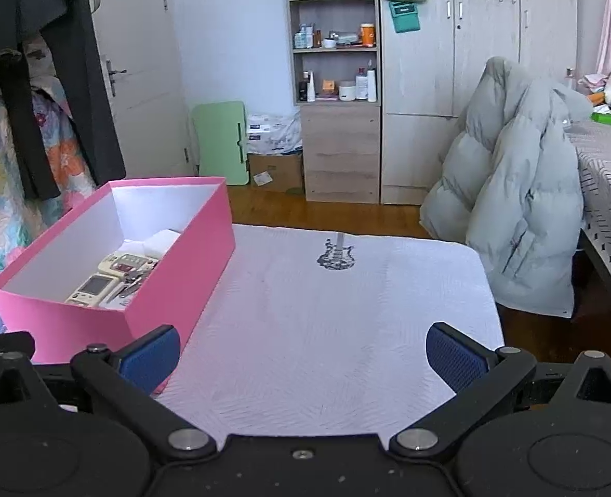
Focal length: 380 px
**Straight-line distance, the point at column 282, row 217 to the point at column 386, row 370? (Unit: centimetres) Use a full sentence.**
In the real scene, the point at column 282, row 217 and the point at column 386, row 370 are separated by 192.1 cm, point to point.

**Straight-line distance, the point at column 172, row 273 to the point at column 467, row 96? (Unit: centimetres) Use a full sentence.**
In the real scene, the point at column 172, row 273 and the point at column 467, row 96 are separated by 199.9 cm, point to point.

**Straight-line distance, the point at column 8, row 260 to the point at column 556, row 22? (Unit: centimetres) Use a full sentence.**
In the real scene, the point at column 8, row 260 and the point at column 556, row 22 are separated by 262.4 cm, point to point.

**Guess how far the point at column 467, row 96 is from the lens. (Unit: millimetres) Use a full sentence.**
The camera is separated from the point at column 467, row 96 by 1873 mm.

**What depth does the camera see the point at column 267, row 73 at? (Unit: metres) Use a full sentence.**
The point at column 267, row 73 is at a depth of 2.295 m.

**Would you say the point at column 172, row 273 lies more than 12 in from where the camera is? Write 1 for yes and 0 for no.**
1

